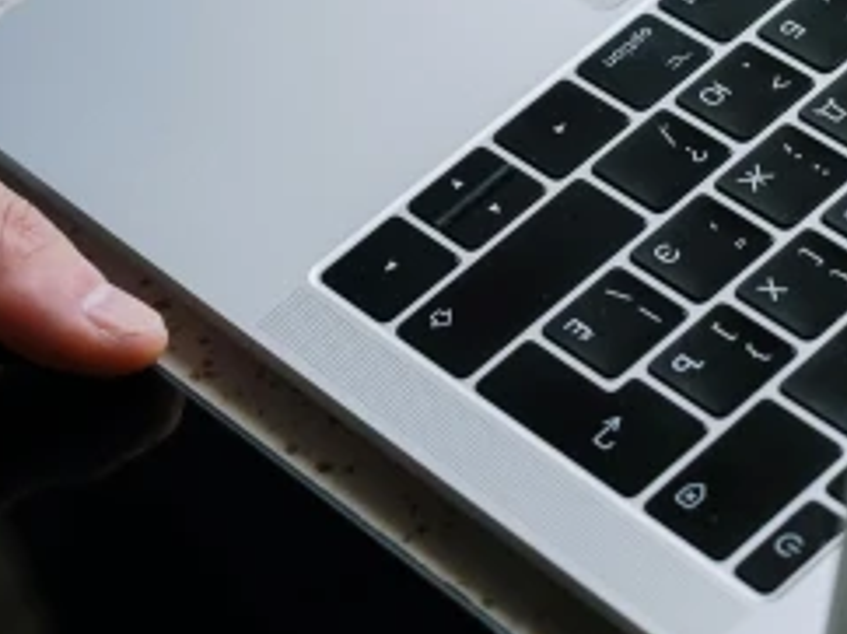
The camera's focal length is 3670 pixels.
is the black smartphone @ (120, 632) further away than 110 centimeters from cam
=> No
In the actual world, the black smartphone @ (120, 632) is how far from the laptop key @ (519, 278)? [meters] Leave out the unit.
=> 0.081
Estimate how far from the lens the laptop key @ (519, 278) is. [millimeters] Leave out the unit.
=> 552
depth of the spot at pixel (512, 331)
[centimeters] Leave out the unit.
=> 54.6
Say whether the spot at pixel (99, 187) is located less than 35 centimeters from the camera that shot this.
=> No
